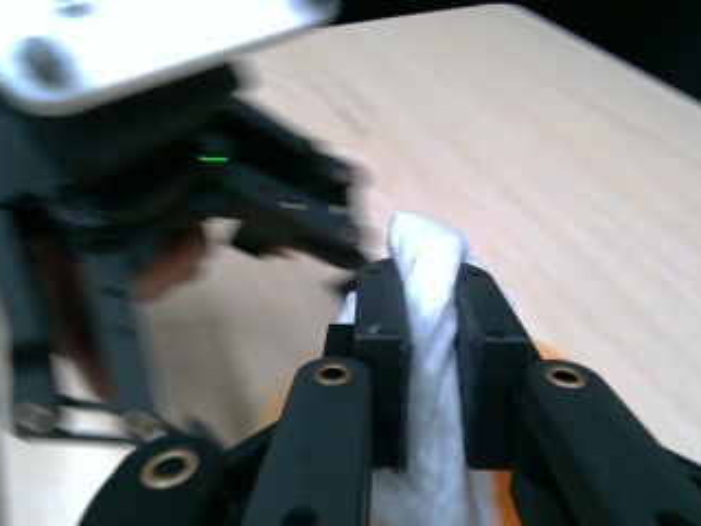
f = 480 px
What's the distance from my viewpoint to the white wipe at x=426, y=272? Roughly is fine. 0.10 m
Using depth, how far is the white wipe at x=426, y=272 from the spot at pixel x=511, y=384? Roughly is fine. 0.03 m
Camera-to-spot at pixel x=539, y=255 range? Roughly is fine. 0.30 m
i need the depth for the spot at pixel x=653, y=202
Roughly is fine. 0.34 m
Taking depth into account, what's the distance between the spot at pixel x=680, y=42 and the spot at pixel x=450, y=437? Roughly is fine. 1.60 m
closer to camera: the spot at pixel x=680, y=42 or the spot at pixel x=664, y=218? The spot at pixel x=664, y=218
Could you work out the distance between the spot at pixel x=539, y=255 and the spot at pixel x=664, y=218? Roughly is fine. 0.11 m
